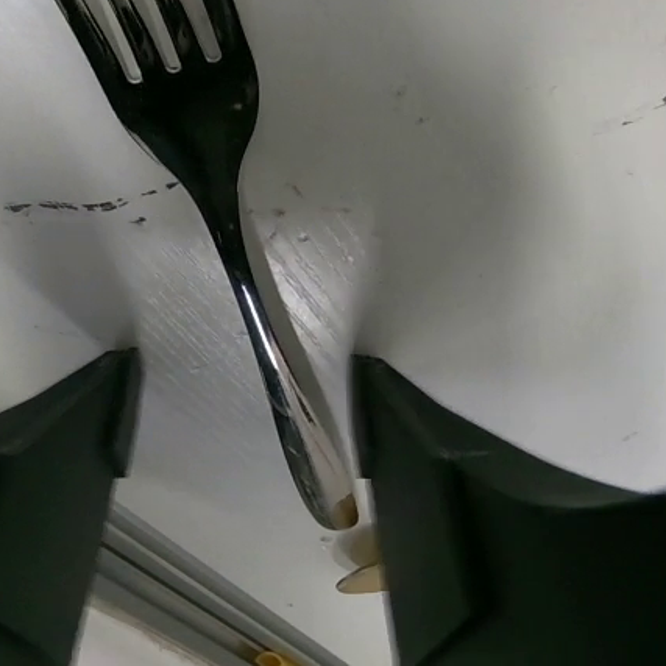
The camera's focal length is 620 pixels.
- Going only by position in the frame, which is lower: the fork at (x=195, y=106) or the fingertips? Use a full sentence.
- In the frame, the fingertips appear lower than the fork at (x=195, y=106).
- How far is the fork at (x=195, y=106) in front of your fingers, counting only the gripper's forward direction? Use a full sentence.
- Counting only the direction the gripper points, the fork at (x=195, y=106) is ahead of the jaw tips by 1.2 cm.
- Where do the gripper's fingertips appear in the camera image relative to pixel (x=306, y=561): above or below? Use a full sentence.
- The gripper's fingertips appear above pixel (x=306, y=561) in the camera image.
